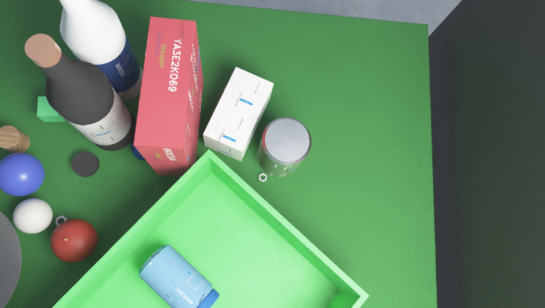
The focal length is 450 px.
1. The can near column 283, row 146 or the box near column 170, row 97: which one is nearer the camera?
The box.
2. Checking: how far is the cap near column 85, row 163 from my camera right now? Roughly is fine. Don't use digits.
Seventy-two centimetres.
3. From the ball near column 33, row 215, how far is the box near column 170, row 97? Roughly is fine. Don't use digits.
Twenty-nine centimetres.
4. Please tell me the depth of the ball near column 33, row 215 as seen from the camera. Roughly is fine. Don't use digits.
Sixty-six centimetres.
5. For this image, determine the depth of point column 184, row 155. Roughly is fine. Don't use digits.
Fifty-eight centimetres.
